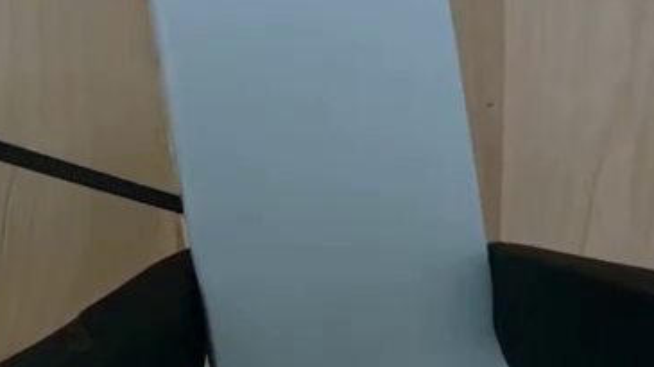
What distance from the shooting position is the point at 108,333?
68 millimetres

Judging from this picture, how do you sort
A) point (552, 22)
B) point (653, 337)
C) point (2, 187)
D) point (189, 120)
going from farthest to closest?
point (552, 22) → point (2, 187) → point (189, 120) → point (653, 337)

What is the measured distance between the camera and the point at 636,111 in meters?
0.156

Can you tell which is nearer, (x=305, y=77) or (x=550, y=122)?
(x=305, y=77)

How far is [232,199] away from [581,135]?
101 mm

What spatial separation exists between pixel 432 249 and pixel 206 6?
55 mm

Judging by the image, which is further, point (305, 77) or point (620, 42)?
point (620, 42)

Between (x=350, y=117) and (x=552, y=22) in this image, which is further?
(x=552, y=22)

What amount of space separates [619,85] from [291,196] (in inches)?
4.15

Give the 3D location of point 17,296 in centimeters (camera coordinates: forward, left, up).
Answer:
(11.9, 6.5, -2.4)

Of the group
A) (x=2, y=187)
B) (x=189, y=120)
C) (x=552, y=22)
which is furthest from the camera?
(x=552, y=22)

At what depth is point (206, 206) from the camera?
0.300 feet

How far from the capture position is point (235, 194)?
92 millimetres

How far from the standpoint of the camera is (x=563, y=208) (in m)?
0.151

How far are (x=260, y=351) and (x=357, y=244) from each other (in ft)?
0.076

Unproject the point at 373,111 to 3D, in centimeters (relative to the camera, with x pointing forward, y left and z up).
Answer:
(9.7, -0.8, 1.2)

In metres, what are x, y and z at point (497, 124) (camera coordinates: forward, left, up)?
(0.145, -0.042, 0.015)

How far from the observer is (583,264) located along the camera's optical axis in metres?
0.085

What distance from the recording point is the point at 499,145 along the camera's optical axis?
0.146 metres

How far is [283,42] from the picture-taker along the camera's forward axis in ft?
0.308

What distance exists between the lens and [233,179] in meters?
0.092

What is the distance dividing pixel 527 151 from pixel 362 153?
0.068 m
